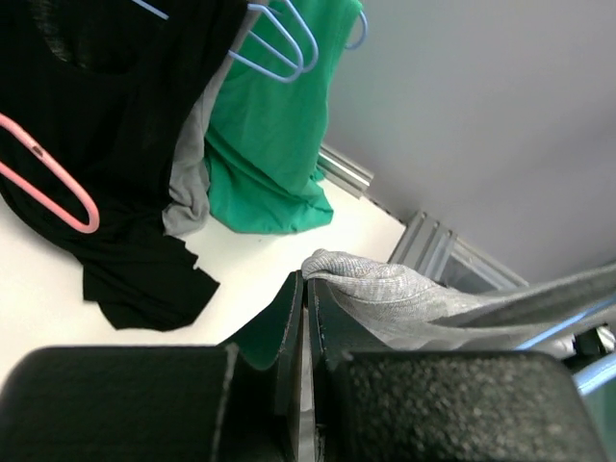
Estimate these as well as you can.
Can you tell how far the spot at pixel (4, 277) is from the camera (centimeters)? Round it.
About 43 centimeters
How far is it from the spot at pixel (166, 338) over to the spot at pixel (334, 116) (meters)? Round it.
About 0.47 meters
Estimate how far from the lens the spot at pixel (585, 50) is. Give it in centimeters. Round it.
About 47 centimeters
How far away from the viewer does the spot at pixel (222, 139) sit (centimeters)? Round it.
About 53 centimeters
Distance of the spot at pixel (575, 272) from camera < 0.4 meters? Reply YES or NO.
NO
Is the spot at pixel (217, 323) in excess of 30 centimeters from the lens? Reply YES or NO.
YES
